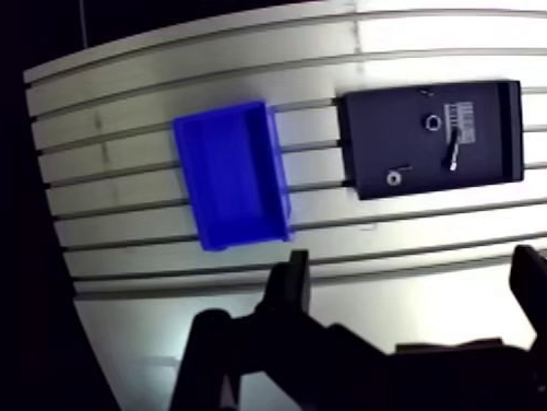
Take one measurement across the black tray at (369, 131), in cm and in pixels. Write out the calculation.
Physical span: about 13.0 cm
Edge pixels: (427, 85), (437, 191)
Span in pixels = sqrt((437 - 427)^2 + (191 - 85)^2) = 106 px
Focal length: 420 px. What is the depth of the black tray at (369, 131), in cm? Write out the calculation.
Distance = focal length * physical span / span in pixels = 420 * 13.0 / 106 = 51.5 cm
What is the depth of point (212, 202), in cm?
50.0
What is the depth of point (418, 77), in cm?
47.5
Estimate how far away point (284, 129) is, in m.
0.492
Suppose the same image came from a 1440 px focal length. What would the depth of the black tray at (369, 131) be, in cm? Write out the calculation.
Distance = focal length * physical span / span in pixels = 1440 * 13.0 / 106 = 176.6 cm
